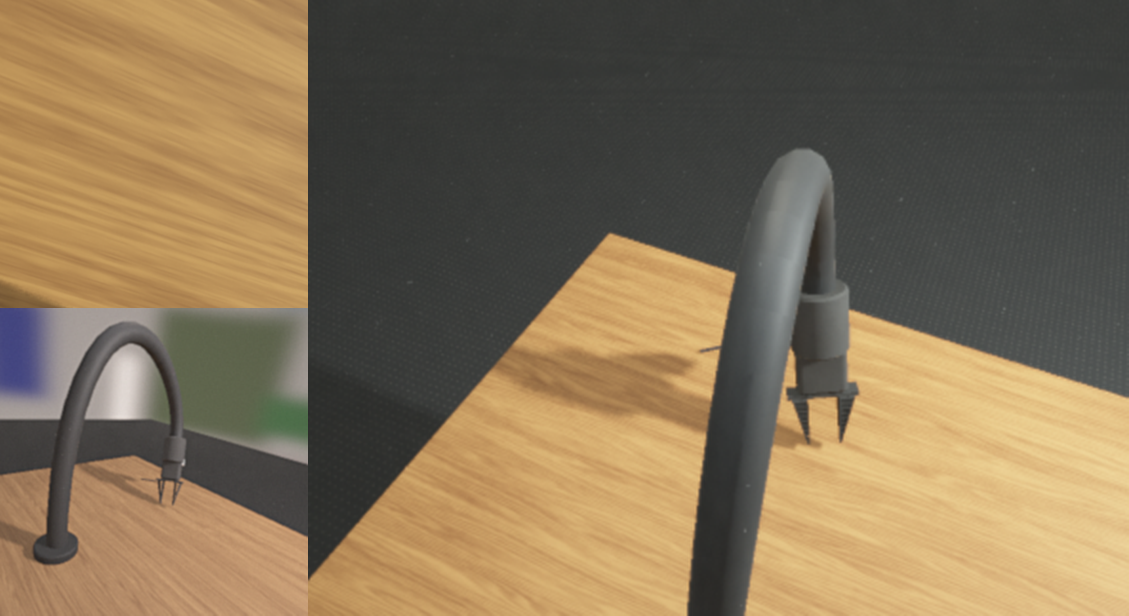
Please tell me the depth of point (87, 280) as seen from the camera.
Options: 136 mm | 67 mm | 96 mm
136 mm
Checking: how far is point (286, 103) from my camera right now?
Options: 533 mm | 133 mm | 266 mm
133 mm
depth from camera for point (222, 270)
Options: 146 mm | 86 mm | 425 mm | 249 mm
146 mm
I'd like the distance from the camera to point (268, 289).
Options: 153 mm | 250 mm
153 mm
